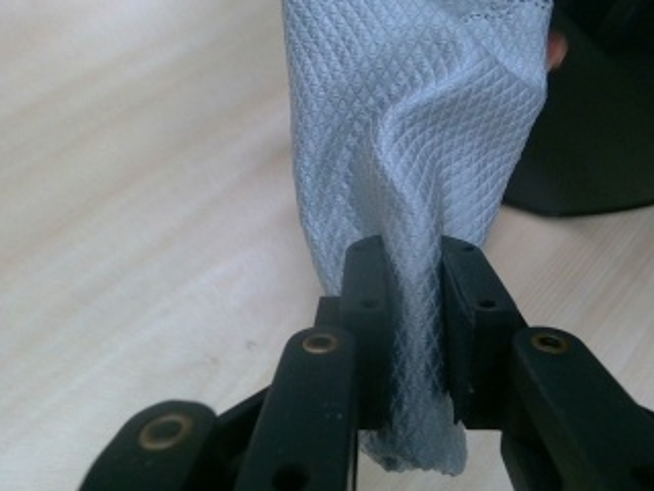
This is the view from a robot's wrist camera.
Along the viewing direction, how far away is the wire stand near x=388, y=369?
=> I don't see any wire stand in this image.
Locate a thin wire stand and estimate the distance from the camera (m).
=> I can't answer that: there isn't a thin wire stand in the photo.
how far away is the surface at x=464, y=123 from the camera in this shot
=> It's about 0.099 m away.
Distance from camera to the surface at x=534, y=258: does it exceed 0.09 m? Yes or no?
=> Yes
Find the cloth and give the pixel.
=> x=415, y=154
